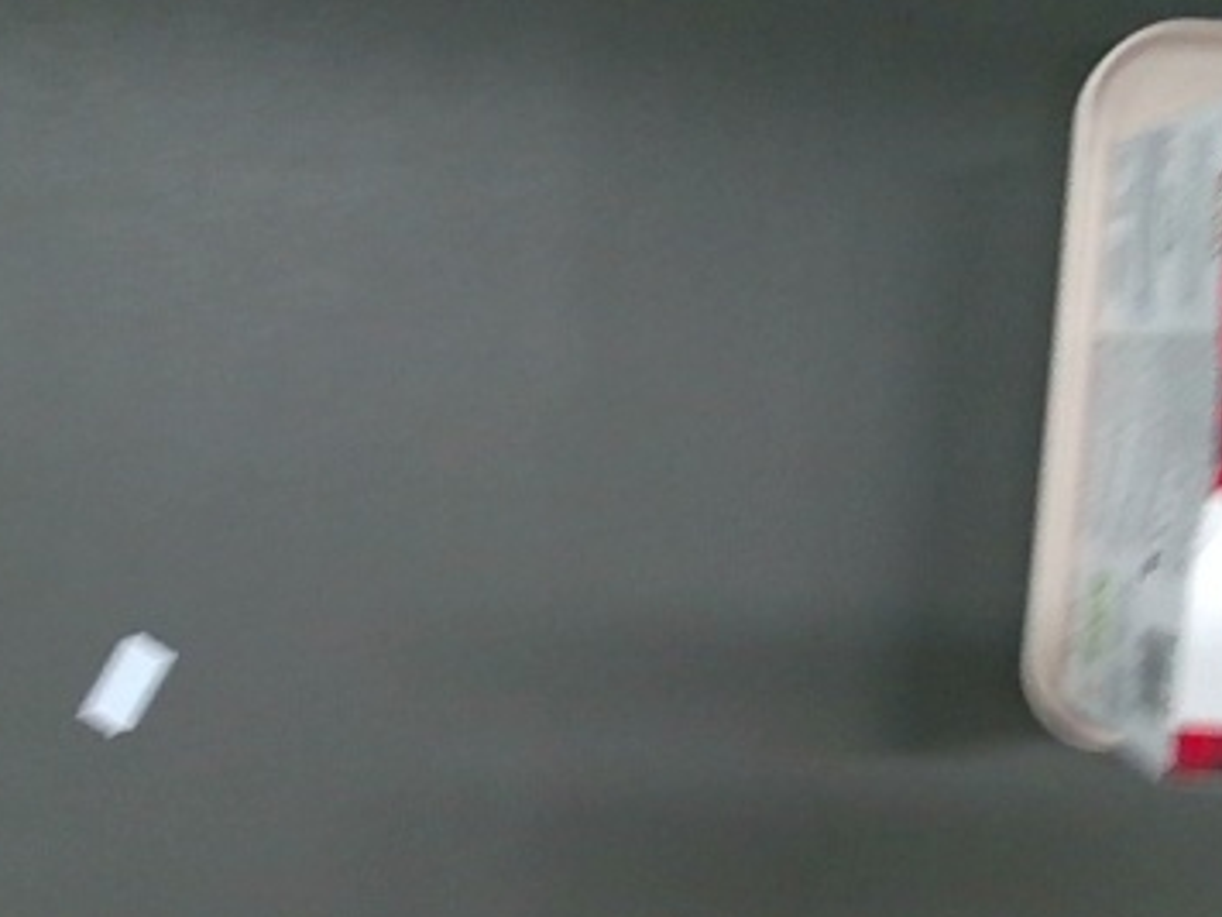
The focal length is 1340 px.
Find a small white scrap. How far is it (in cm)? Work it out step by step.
Location: (125, 685)
Opposite edges: (97, 734), (153, 640)
Apparent size = √((153 - 97)² + (734 - 640)²) = 109 px
Actual size ≈ 4.3 cm
Depth = focal length · actual size / apparent size = 1340 · 4.3 / 109 = 52.9 cm
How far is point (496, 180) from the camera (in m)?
0.482
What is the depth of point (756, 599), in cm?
50.1
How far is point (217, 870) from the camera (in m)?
0.512
